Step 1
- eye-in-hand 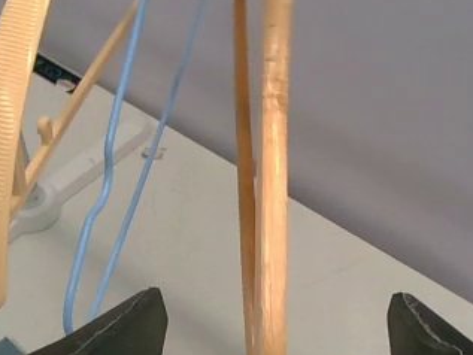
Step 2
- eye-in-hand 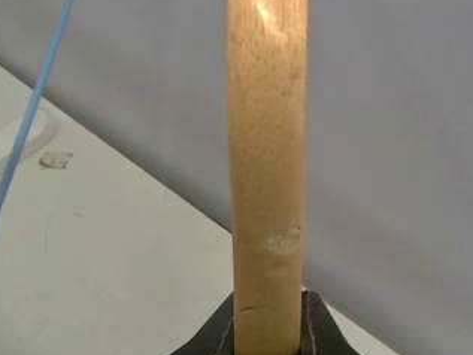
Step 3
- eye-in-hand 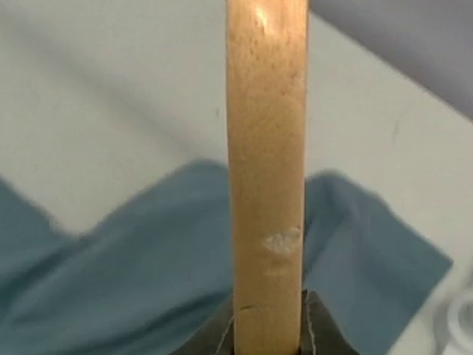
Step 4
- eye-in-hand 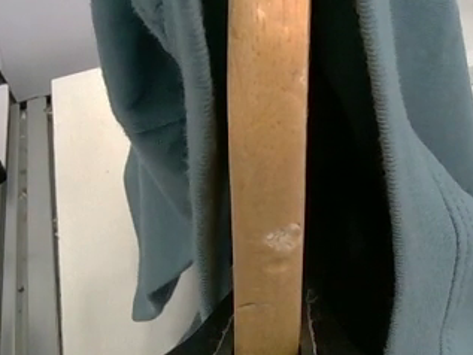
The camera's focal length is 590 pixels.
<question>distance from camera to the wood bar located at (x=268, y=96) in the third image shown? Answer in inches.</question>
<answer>The image puts the wood bar located at (x=268, y=96) in the third image shown at a depth of 3.2 in.</answer>
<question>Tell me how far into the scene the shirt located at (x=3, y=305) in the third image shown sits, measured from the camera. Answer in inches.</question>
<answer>The range from the camera to the shirt located at (x=3, y=305) in the third image shown is 17.5 in.</answer>
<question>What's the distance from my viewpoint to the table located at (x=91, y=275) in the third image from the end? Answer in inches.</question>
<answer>The distance between the lens and the table located at (x=91, y=275) in the third image from the end is 20.8 in.</answer>
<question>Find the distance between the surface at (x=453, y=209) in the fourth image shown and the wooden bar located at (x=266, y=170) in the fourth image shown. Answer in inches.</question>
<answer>In the real scene, the surface at (x=453, y=209) in the fourth image shown and the wooden bar located at (x=266, y=170) in the fourth image shown are separated by 3.3 in, point to point.</answer>
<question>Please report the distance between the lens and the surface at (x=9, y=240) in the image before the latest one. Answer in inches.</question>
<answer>The camera sees the surface at (x=9, y=240) in the image before the latest one at a depth of 18.7 in.</answer>
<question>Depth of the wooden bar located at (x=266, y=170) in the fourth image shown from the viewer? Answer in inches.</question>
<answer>The depth of the wooden bar located at (x=266, y=170) in the fourth image shown is 3.5 in.</answer>
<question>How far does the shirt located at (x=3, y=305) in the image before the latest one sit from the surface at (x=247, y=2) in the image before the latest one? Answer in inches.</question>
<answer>Straight-line distance, the surface at (x=247, y=2) in the image before the latest one to the shirt located at (x=3, y=305) in the image before the latest one: 16.5 in.</answer>
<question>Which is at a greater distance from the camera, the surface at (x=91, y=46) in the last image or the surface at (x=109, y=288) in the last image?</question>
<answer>Ranking the surface at (x=91, y=46) in the last image and the surface at (x=109, y=288) in the last image by depth, the farther comes out as the surface at (x=91, y=46) in the last image.</answer>
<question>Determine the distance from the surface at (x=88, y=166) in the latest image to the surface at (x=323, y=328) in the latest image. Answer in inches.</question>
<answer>The vector from the surface at (x=88, y=166) in the latest image to the surface at (x=323, y=328) in the latest image has a length of 18.0 in.</answer>
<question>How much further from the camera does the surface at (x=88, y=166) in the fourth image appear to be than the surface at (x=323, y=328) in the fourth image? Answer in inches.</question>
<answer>The depth offset of the surface at (x=88, y=166) in the fourth image relative to the surface at (x=323, y=328) in the fourth image is 17.0 in.</answer>
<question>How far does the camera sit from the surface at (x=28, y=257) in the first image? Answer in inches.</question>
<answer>The distance between the camera and the surface at (x=28, y=257) in the first image comes out to 25.4 in.</answer>
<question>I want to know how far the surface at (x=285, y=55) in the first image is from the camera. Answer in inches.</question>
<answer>In camera coordinates, the surface at (x=285, y=55) in the first image has a depth of 9.8 in.</answer>
